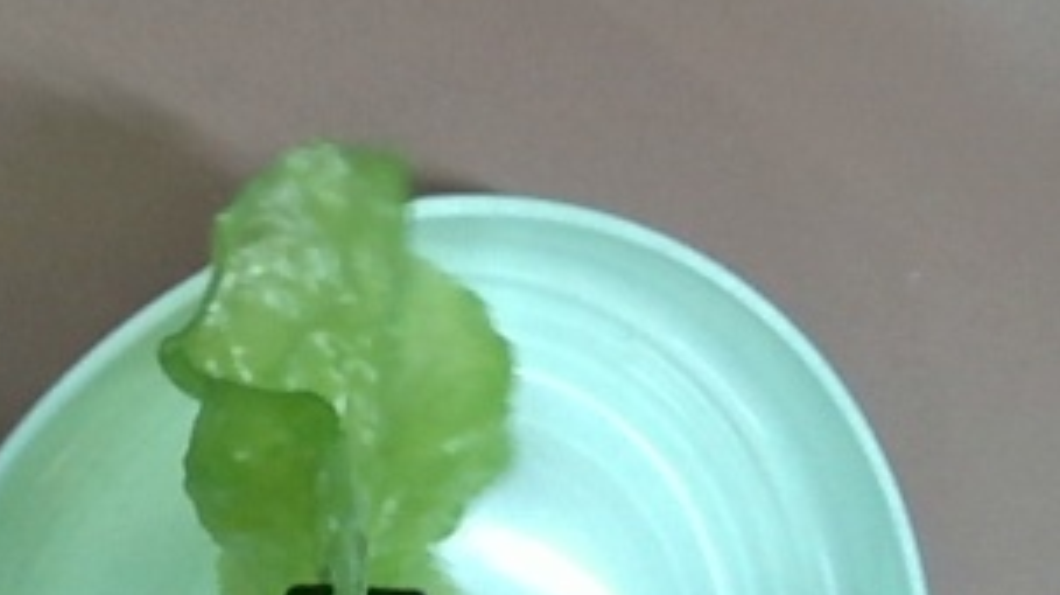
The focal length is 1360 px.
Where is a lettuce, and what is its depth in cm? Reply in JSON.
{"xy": [344, 369], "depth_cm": 16.3}
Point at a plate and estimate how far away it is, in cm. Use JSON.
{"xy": [687, 568], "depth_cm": 26.0}
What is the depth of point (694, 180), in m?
0.27
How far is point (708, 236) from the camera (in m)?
0.27
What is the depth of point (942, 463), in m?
0.30
